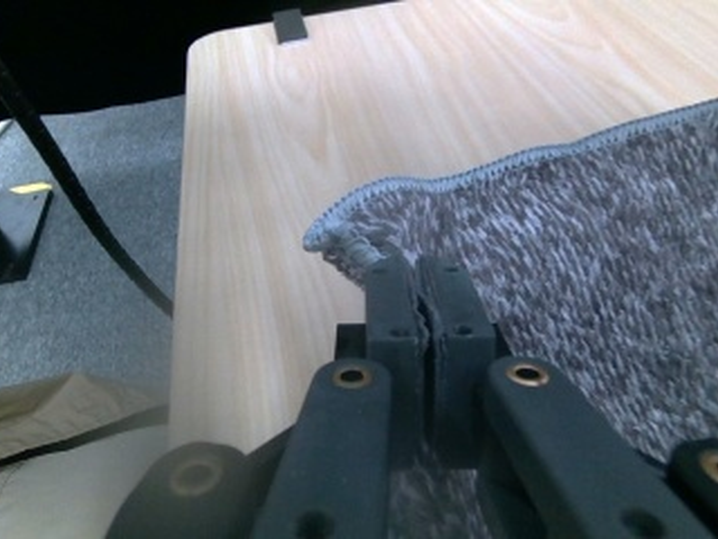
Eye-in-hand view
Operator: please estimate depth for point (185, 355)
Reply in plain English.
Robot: Its depth is about 18.1 cm.
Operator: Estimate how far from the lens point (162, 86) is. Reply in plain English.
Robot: It's about 134.8 cm away.
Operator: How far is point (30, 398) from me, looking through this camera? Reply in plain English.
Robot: About 28.0 cm.
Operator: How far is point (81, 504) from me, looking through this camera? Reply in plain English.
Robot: Looks like 21.3 cm.
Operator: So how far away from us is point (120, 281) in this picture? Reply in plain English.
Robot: 114.7 cm, roughly.
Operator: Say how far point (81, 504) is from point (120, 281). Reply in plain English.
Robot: About 103.4 cm apart.
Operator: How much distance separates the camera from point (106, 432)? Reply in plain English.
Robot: The camera is 27.0 cm from point (106, 432).
